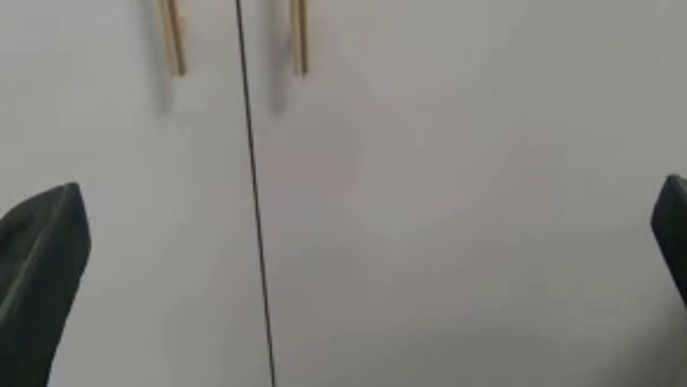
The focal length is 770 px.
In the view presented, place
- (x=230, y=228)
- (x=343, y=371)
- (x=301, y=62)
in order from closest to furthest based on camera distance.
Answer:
(x=301, y=62), (x=230, y=228), (x=343, y=371)

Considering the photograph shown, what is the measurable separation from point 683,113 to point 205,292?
428mm

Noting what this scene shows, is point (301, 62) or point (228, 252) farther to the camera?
point (228, 252)

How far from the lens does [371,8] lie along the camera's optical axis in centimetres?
52.5

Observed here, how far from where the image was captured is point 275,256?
67.2cm

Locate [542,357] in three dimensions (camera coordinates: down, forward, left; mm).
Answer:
(169, 782, -205)

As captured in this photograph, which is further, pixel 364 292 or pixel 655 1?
pixel 364 292

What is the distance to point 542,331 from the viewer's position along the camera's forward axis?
2.480 ft

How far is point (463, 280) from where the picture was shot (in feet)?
2.307

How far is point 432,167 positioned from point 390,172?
0.034 metres

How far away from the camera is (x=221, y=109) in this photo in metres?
0.570

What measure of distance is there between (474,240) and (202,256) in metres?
0.238

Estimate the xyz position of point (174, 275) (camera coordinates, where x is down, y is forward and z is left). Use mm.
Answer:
(74, 680, 152)

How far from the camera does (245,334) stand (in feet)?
2.417

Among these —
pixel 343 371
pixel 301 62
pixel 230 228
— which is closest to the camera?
pixel 301 62

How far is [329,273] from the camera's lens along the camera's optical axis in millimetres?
689

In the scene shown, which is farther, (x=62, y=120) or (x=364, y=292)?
(x=364, y=292)

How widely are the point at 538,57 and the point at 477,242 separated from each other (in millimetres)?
184

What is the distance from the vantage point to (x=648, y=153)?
0.617 meters

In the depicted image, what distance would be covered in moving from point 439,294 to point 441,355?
0.092m

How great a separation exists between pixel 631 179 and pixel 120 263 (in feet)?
1.441

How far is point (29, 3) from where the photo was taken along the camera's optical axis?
1.668ft

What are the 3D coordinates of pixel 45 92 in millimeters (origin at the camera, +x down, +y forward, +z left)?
(-73, 552, 216)
